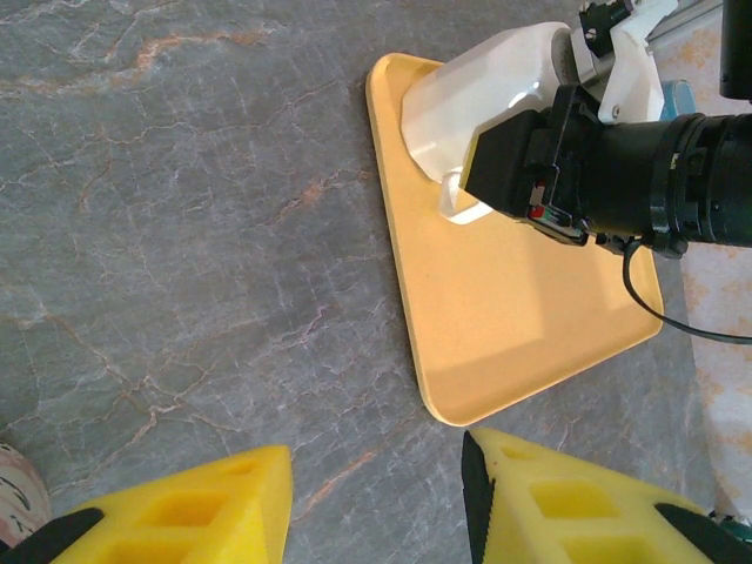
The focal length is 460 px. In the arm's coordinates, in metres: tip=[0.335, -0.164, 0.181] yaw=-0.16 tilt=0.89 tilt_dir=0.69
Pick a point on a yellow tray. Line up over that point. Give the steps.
Yellow tray: pixel (512, 310)
Where the gripper would land: (164, 402)
Error right in the picture ≈ 0.270 m
Error up in the picture ≈ 0.061 m
Picture right, in the arm's axes = (cos(yaw), sin(yaw)) = (cos(-0.16), sin(-0.16)) = (0.987, -0.159)
Picture up, in the arm's axes = (-sin(yaw), cos(yaw)) = (0.159, 0.987)
Move = error right · picture right + error up · picture up = 0.270 · (0.987, -0.159) + 0.061 · (0.159, 0.987) = (0.276, 0.017) m
Goal = tip + move = (0.335, -0.164) + (0.276, 0.017) = (0.611, -0.147) m
Distance to move = √(0.276² + 0.017²) = 0.277 m
Lined up to begin with (within 0.02 m)? 0.277 ≥ 0.02, so no
